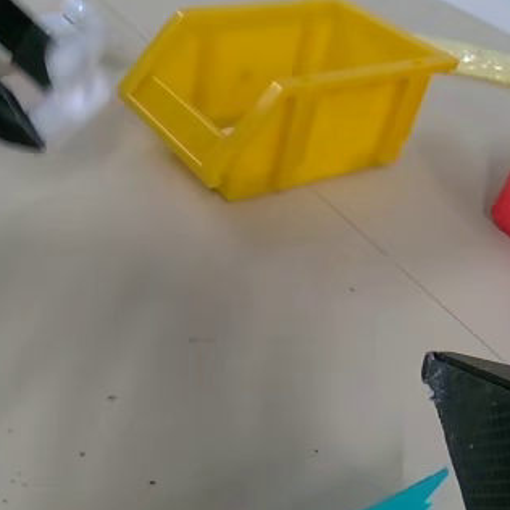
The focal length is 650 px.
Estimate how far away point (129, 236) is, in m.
0.37
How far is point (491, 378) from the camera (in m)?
0.09
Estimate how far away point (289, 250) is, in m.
0.38
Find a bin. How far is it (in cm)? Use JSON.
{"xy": [273, 96], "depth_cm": 36.0}
